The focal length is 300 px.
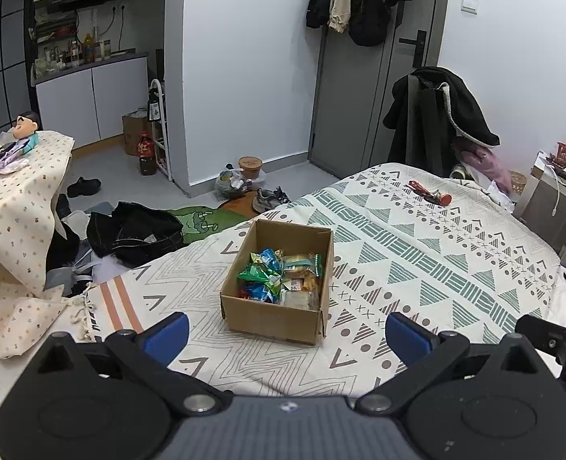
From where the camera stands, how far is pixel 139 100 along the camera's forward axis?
2.233 meters

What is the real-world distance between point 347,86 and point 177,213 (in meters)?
1.246

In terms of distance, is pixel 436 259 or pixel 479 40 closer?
pixel 436 259

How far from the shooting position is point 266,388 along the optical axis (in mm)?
397

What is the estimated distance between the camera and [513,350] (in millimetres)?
71

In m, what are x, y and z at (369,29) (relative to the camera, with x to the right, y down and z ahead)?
(0.445, -1.061, 1.284)

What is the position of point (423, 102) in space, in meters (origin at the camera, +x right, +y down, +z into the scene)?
(0.516, -0.477, 0.960)

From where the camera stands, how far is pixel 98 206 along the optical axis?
1474 mm

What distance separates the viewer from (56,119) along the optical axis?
5.917 ft

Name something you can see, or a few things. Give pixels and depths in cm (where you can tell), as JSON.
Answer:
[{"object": "coat-draped chair", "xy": [441, 114], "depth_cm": 100.1}, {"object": "cloth-covered table", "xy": [11, 208]}, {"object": "open cardboard box", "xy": [275, 319], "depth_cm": 44.0}, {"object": "patterned bedspread", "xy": [433, 256], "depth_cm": 65.9}, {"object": "floor", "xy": [125, 187], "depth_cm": 172.1}]

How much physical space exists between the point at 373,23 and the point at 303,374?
1611 millimetres

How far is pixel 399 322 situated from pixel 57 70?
272.5cm

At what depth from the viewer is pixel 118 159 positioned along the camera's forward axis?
2.030 m

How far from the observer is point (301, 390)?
38.5 cm

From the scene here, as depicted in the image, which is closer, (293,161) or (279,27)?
(279,27)

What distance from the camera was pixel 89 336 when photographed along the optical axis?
412 millimetres

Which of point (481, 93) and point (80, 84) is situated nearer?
point (481, 93)

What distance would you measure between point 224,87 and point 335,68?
0.732m
